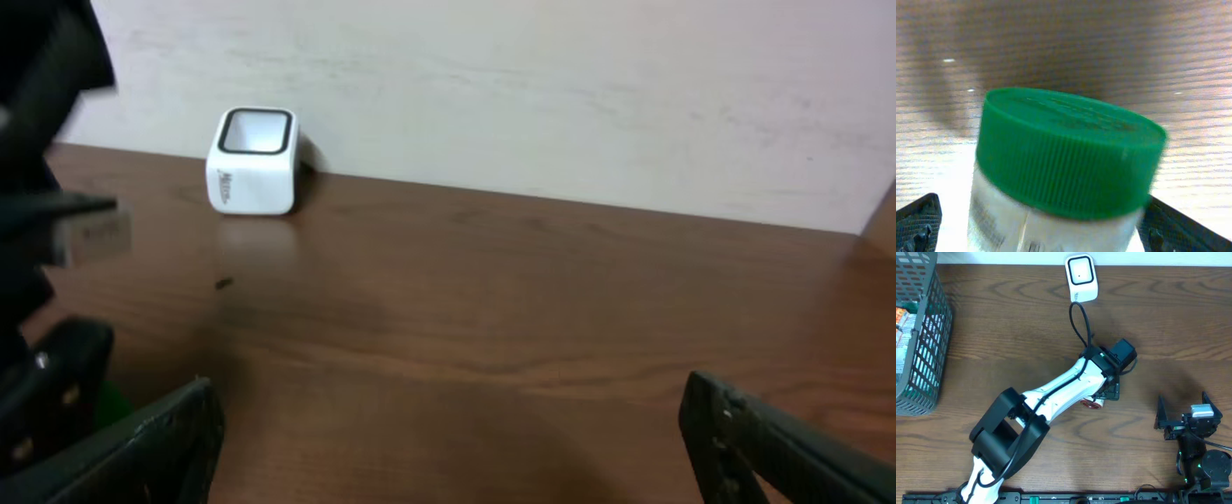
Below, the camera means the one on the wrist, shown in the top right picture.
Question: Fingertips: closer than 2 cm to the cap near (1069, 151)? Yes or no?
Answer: no

